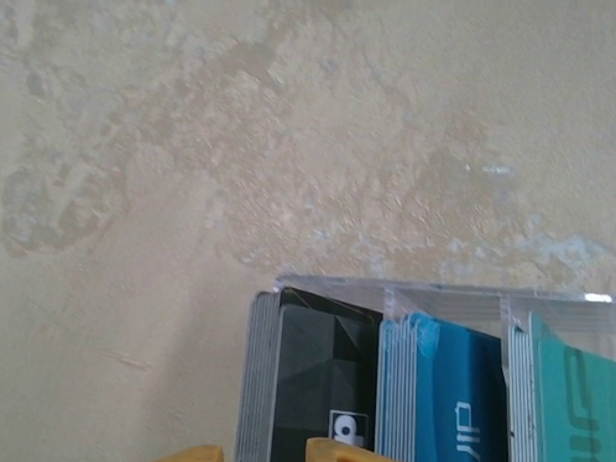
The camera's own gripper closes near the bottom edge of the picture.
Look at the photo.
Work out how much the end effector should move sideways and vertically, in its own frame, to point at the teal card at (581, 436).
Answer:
Right: 9.1 cm; down: 2.6 cm.
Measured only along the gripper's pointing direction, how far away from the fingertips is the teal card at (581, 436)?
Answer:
About 3.4 cm.
